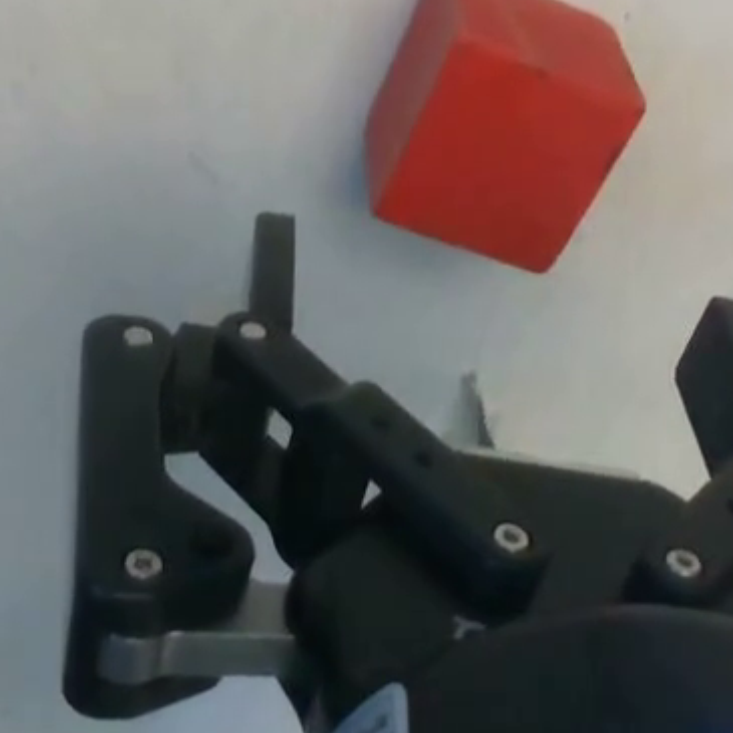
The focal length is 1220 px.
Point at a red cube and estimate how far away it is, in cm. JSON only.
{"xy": [505, 113], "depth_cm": 27.6}
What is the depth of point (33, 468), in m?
0.414
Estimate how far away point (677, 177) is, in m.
0.345
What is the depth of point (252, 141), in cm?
33.6
